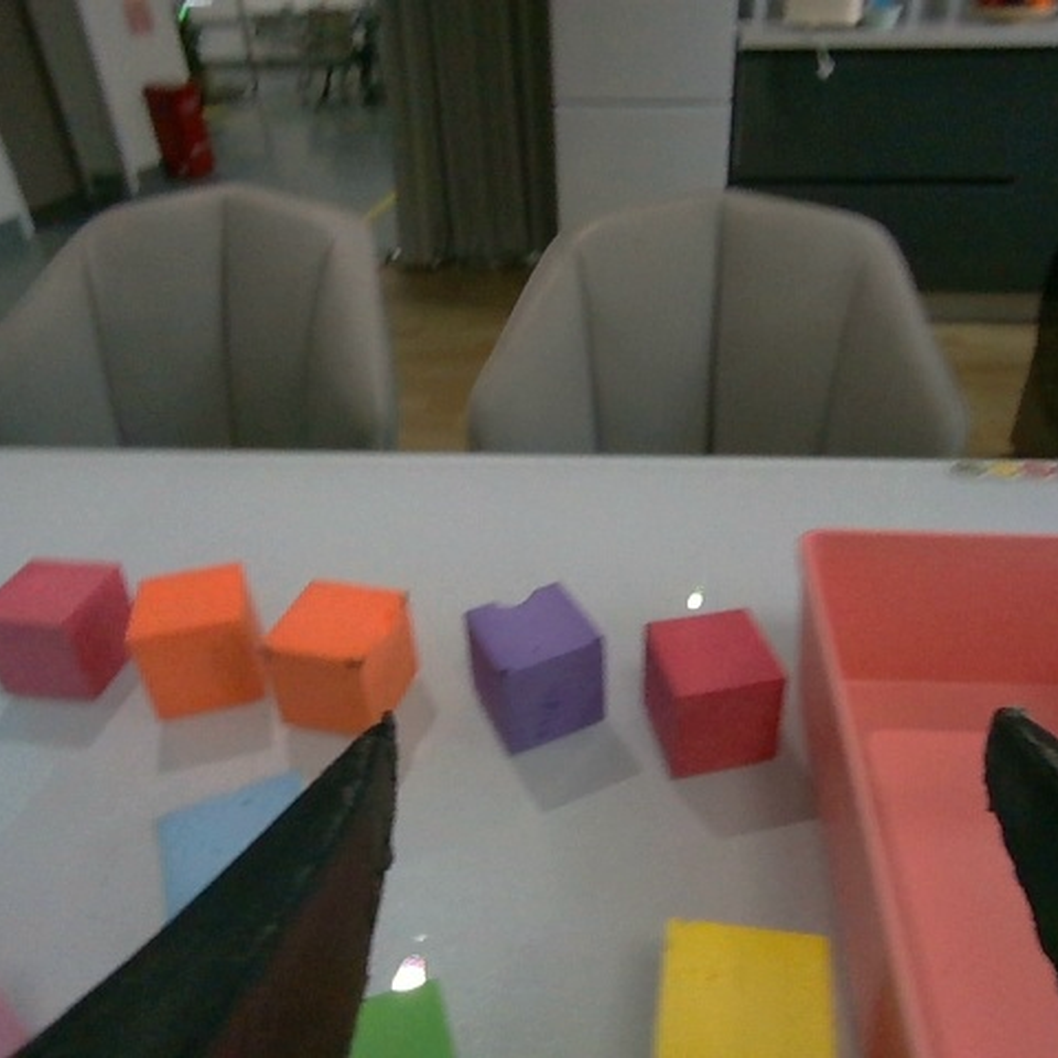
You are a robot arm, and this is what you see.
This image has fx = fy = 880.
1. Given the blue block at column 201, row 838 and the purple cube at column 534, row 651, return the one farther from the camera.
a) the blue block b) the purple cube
b
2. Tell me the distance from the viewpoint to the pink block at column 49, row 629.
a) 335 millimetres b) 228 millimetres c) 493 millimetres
c
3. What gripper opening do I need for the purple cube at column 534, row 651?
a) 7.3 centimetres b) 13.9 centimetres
a
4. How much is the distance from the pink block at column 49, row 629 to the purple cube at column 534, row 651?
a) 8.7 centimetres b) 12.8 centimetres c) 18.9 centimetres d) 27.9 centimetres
d
